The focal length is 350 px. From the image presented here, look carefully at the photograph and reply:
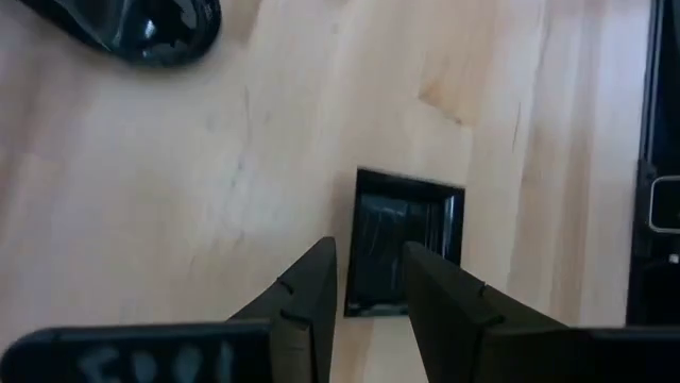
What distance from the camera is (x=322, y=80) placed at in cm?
15.6

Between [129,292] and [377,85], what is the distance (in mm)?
137

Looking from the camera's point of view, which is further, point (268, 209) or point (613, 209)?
point (613, 209)

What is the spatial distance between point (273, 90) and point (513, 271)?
0.17 meters

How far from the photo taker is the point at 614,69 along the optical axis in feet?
0.90

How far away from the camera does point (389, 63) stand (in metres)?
0.17

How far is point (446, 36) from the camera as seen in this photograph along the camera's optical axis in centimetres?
19.2

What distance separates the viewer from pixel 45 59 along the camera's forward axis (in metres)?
0.11

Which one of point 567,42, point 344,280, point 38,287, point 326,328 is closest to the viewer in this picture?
point 326,328

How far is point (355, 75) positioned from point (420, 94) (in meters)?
0.04

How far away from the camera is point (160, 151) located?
125mm

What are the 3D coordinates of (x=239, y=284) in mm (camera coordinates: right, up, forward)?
(-41, -35, 136)

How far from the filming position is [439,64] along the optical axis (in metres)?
0.19

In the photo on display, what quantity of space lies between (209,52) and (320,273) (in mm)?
103

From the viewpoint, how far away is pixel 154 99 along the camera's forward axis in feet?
0.41

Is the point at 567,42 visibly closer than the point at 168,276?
No

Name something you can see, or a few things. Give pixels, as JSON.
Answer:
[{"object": "square plate", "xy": [405, 239]}]

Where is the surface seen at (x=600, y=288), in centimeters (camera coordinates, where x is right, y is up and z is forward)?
(19.0, -6.9, 25.1)
